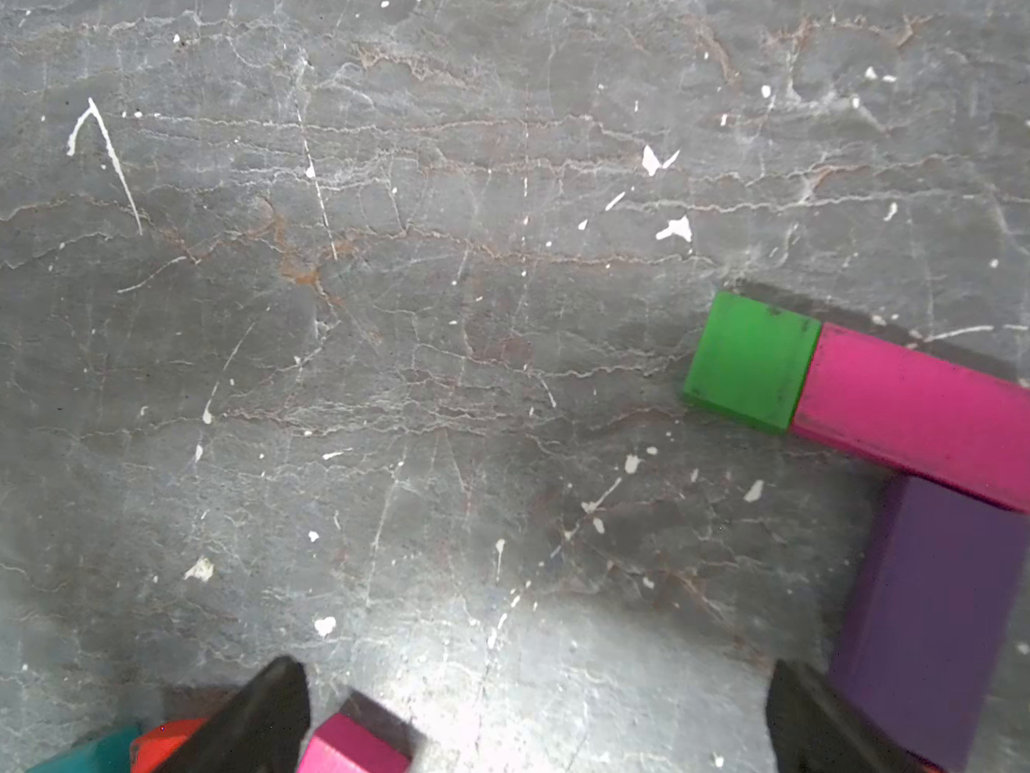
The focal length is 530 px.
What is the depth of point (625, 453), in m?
0.163
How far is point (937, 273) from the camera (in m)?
0.155
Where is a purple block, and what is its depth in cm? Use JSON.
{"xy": [935, 586], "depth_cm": 13.1}
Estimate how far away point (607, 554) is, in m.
0.160
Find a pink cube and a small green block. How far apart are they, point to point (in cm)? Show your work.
Pink cube: pixel (888, 404), depth ≈ 13.9 cm
Small green block: pixel (758, 342), depth ≈ 14.7 cm
Gap in the image plane ≈ 3.5 cm
Depth gap = 14.7 - 13.9 = 0.8 cm
Distance = √(gap in the image plane² + depth gap²) = √(3.5² + 0.8²) = 3.6 cm
